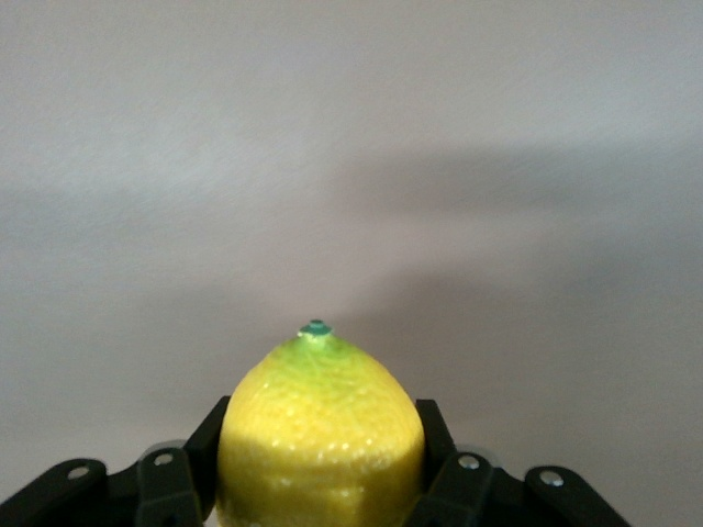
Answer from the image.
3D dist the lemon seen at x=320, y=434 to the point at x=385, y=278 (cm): 9
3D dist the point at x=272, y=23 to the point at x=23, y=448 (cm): 23
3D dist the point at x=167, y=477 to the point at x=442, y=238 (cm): 13
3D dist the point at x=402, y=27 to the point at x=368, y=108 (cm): 3
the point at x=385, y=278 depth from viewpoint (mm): 187
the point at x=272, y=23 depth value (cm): 16
